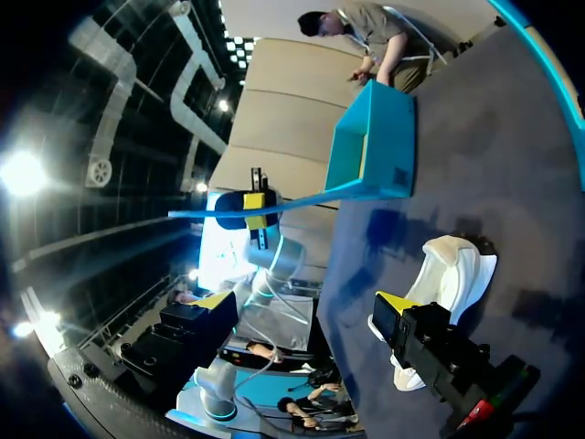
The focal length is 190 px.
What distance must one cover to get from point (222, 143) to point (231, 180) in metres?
4.33

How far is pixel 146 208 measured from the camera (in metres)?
3.61

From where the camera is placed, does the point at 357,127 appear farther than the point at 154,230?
No

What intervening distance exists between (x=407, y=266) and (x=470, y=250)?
0.23m

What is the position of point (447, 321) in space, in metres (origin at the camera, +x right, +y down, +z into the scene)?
(0.063, 0.043, 0.061)

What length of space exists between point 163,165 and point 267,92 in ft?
12.05

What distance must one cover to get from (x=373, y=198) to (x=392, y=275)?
264 millimetres

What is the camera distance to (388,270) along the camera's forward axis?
46.8cm

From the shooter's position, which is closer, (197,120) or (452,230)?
(452,230)

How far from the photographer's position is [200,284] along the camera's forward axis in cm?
179.2

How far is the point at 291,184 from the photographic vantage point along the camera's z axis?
2090 mm

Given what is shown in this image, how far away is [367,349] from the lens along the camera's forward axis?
1.477ft

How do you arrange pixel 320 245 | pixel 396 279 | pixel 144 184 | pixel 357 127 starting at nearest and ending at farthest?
1. pixel 396 279
2. pixel 357 127
3. pixel 320 245
4. pixel 144 184

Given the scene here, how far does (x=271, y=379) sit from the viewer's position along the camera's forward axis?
206.7 centimetres

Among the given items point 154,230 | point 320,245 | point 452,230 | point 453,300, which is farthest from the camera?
point 154,230

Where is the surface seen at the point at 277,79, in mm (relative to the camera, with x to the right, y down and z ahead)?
(-358, -1854, 1919)

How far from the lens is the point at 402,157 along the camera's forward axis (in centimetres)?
40.4

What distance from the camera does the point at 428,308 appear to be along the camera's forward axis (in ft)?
0.25

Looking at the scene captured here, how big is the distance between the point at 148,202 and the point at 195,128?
2473mm

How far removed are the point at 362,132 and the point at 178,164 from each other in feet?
17.89

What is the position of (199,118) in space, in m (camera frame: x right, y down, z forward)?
(-3.134, -3.153, 4.439)

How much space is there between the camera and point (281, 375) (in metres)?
2.15

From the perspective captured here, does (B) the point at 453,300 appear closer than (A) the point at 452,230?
Yes
